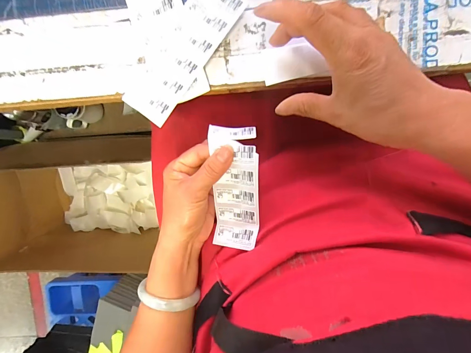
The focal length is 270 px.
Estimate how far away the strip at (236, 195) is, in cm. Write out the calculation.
Opposite edges: (233, 128), (233, 248)
Real size ≈ 13.0 cm
Size in pixels = 248 - 128 = 120 px
Depth = focal length * real size / size in pixels = 270 * 13.0 / 120 = 29.2 cm
